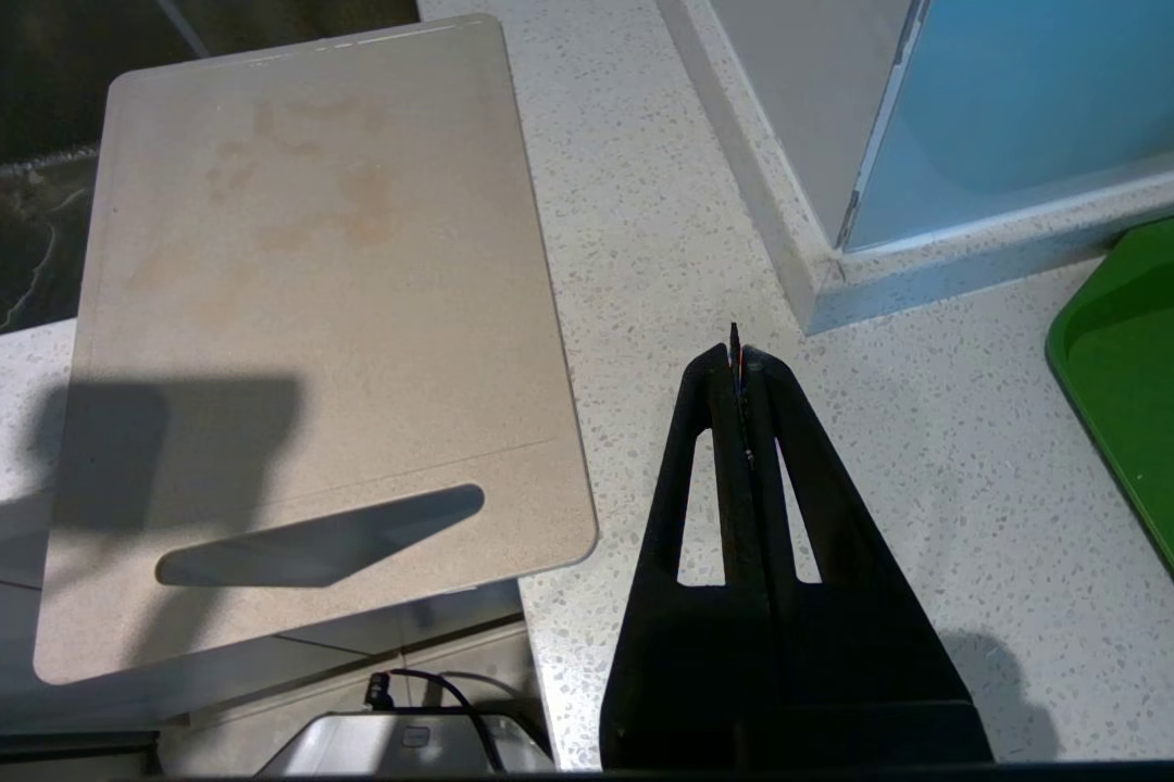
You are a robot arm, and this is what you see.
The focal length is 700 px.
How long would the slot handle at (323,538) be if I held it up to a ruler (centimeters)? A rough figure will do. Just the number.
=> 13
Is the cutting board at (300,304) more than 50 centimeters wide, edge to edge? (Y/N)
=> N
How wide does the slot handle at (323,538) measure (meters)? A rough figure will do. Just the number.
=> 0.03
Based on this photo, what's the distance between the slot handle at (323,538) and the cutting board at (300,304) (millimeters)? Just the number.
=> 129
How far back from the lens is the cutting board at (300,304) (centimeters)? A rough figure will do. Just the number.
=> 36
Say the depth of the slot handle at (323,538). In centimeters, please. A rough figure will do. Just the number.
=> 32
